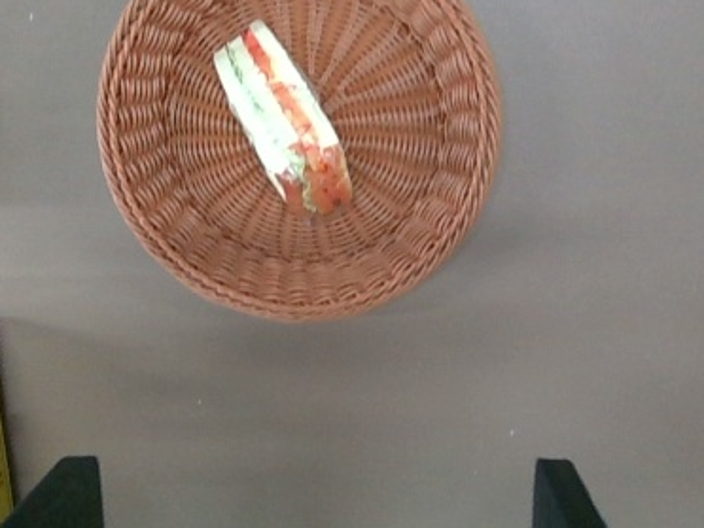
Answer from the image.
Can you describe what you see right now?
I see a woven reddish-brown basket with a sandwich in it on a plain grey surface, with the dark tips of my gripper at the bottom of the view.
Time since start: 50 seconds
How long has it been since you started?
50 seconds.
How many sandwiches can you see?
Just one.
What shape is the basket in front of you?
Round.
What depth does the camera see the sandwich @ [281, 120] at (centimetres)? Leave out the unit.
48.1
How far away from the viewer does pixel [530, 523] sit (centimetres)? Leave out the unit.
66.8
